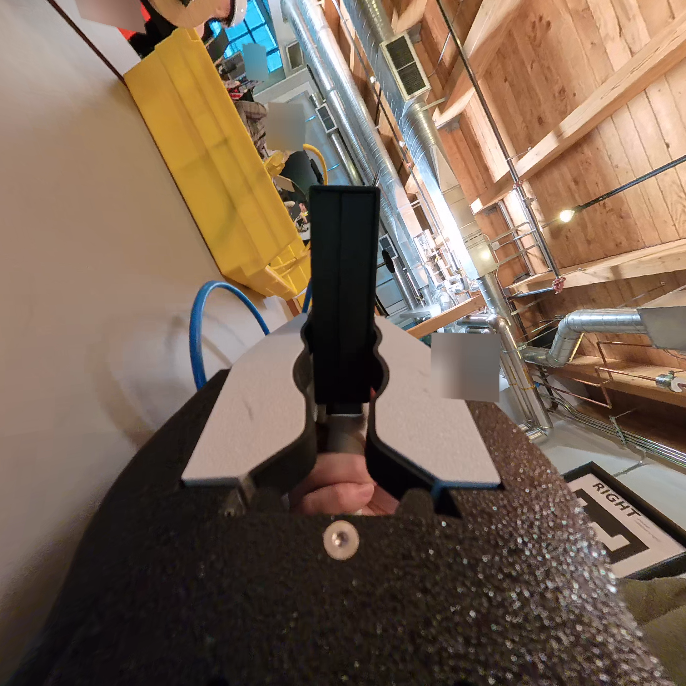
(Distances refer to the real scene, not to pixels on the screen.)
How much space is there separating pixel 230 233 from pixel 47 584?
1.065 ft

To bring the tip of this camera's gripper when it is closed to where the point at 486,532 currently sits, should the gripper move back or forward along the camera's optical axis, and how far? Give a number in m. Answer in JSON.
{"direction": "back", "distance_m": 0.091}

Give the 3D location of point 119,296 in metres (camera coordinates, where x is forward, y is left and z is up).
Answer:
(0.158, 0.122, 0.025)

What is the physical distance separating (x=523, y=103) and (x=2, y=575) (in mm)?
4294

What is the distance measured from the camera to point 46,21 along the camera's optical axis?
230 millimetres

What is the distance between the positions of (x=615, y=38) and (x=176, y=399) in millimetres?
3559

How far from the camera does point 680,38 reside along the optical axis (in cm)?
152.2

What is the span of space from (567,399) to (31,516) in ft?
16.938

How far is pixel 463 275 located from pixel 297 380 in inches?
177.50

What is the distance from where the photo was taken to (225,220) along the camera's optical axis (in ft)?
1.095

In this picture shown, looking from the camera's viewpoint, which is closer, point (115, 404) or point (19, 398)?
point (19, 398)

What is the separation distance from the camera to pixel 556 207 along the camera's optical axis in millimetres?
3186

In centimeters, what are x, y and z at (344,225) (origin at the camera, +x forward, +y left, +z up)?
(9.8, -0.1, 4.0)

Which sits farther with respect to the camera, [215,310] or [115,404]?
[215,310]

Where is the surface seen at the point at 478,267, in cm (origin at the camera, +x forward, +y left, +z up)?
(364.7, -171.4, 96.2)

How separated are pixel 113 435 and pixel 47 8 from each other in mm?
376

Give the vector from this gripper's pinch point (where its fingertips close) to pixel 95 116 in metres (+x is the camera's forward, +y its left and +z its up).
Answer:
(0.090, 0.200, 0.173)

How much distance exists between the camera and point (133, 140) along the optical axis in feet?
0.921

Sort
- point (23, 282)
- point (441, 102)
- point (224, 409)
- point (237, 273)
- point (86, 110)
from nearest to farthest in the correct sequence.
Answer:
1. point (224, 409)
2. point (23, 282)
3. point (86, 110)
4. point (237, 273)
5. point (441, 102)

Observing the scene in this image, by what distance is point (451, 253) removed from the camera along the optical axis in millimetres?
4173

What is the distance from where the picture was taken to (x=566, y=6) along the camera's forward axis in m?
2.241

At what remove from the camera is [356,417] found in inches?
8.02

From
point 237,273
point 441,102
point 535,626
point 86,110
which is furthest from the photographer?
point 441,102

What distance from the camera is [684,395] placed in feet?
7.805

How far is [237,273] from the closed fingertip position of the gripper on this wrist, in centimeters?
25.2

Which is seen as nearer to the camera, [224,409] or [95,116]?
[224,409]

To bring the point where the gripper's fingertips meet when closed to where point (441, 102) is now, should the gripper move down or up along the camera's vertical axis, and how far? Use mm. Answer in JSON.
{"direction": "up", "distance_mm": 2923}
